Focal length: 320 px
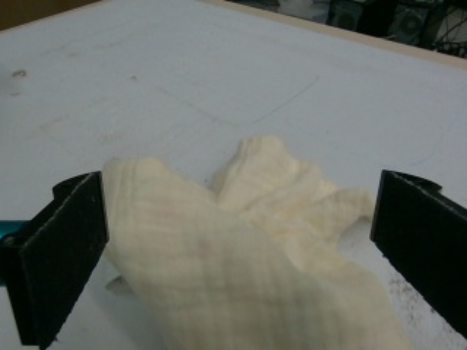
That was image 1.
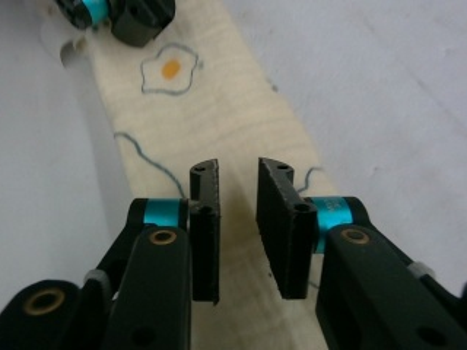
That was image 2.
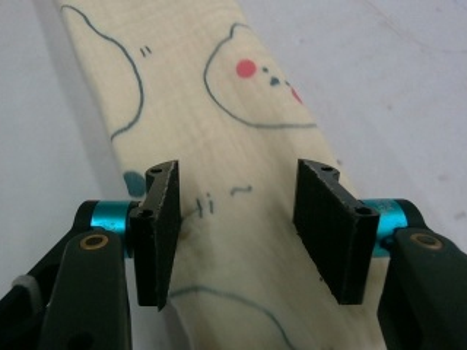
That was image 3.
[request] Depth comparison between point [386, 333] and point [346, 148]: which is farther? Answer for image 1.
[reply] Probably point [346, 148].
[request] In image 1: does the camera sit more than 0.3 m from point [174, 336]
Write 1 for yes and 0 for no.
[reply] 0
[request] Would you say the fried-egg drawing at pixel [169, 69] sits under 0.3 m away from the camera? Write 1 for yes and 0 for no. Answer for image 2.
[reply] 1
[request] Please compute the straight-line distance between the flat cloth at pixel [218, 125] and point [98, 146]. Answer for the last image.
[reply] 0.053 m or so.
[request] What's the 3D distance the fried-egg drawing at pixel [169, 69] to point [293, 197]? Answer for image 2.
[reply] About 0.109 m, straight-line.
